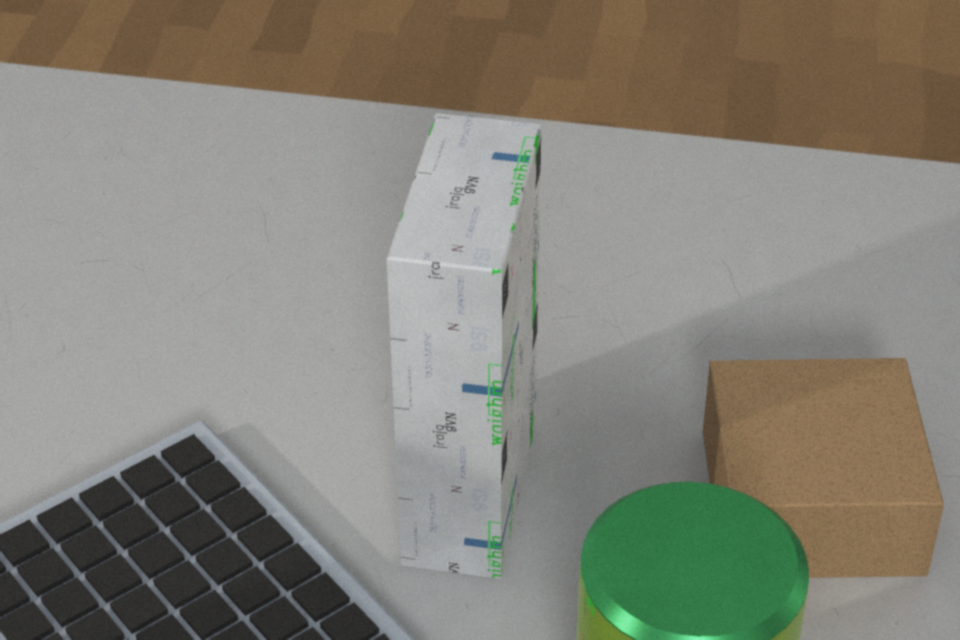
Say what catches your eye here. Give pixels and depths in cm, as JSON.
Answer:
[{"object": "box", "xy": [465, 341], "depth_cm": 68.4}]

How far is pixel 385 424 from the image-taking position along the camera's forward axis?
2.726 feet

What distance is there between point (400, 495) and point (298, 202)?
24.2 centimetres

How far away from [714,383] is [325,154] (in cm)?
27.5

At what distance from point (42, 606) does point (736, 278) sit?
351 mm

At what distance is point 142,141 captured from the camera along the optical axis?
0.981m

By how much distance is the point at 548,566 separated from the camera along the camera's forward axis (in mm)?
772

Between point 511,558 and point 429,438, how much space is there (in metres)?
0.081

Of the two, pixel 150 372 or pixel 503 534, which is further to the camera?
pixel 150 372

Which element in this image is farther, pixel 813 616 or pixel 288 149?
pixel 288 149

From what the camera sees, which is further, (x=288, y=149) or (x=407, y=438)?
(x=288, y=149)

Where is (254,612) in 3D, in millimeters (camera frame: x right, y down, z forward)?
(-85, 111, 737)

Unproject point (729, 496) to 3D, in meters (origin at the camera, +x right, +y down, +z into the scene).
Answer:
(0.083, 0.059, 0.650)

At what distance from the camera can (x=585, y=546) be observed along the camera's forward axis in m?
0.638

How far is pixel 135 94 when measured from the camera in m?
1.012

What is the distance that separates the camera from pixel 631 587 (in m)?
0.621

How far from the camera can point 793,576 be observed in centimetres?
62.4

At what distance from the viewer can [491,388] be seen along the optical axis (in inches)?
27.45
